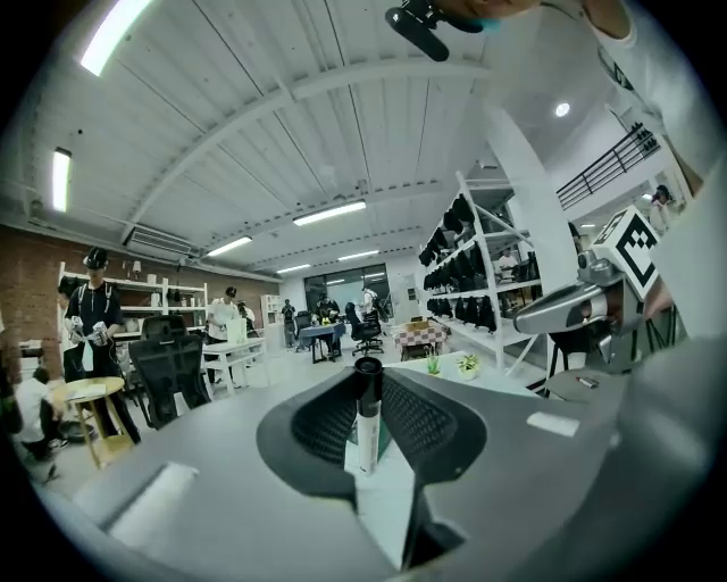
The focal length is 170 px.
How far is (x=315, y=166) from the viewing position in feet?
6.080

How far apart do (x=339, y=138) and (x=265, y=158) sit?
880mm

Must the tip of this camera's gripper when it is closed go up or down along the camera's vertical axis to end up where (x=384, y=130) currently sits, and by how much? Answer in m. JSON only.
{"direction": "up", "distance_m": 1.765}

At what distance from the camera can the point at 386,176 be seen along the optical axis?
2.270m

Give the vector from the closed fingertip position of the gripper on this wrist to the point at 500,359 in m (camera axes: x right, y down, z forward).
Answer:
(0.958, 0.473, 0.878)

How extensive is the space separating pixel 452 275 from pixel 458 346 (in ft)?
4.678

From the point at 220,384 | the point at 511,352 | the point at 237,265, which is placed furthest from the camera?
the point at 237,265

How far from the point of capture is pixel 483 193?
119.6 cm

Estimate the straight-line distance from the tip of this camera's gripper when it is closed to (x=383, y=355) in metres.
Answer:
3.255

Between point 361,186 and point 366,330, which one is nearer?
point 361,186

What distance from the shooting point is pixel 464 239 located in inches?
60.32

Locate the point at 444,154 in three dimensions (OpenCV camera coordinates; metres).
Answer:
(1.073, -1.806, 1.862)

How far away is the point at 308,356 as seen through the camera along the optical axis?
3.720 metres

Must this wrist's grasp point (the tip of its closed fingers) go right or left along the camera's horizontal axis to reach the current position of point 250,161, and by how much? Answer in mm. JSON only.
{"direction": "left", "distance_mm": 1349}

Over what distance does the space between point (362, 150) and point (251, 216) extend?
2.137 meters

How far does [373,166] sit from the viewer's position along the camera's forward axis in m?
2.032

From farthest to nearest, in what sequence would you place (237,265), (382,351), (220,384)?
(237,265) > (382,351) > (220,384)

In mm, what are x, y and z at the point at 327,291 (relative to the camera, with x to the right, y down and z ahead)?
(-987, 128, 4379)

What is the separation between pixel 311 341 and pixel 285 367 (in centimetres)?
75.7

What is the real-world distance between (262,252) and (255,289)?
124.3 centimetres

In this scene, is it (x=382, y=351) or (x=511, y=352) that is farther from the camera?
(x=382, y=351)

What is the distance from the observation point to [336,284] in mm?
4384

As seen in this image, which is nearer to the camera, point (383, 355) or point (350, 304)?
point (383, 355)

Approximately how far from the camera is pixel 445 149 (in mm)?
1776

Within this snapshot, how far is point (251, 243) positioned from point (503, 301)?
5.811 m

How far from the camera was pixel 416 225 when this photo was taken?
4.096 m

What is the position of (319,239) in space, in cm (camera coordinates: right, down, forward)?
(-112.1, -115.9, 402.0)
